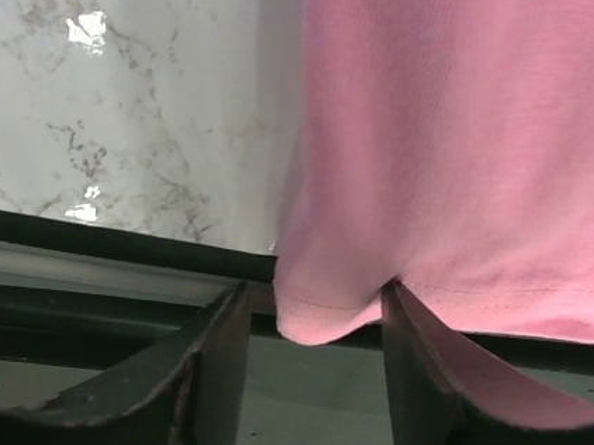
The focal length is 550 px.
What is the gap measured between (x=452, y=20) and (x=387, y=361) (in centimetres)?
7.8

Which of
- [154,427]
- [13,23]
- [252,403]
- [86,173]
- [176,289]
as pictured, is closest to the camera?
[154,427]

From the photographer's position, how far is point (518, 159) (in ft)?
0.378

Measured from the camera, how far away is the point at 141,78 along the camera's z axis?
4.23 inches

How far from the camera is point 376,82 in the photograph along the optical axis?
0.105 metres

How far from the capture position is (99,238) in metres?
0.136

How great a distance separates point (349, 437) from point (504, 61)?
147 mm

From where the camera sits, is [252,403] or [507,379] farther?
[252,403]

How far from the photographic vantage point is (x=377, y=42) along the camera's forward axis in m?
0.100

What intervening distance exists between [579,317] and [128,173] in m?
0.120

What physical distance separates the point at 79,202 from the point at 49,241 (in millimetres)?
18

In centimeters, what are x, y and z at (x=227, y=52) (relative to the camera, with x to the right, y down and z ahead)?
(-1.3, -3.2, 10.5)

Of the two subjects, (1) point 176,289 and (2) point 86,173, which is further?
(1) point 176,289

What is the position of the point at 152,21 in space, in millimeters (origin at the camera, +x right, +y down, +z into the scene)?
(-26, -36, 100)

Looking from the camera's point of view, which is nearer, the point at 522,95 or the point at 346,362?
the point at 522,95

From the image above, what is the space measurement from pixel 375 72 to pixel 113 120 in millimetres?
53

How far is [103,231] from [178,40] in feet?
0.176

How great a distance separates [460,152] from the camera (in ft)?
0.370

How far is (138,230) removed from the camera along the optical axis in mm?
132

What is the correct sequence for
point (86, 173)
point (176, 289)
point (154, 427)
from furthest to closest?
point (176, 289), point (86, 173), point (154, 427)

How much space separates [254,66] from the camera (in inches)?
4.23

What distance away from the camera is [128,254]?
14.1 cm

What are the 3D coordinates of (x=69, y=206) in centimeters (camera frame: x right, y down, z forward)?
(-5.1, -0.4, 12.7)
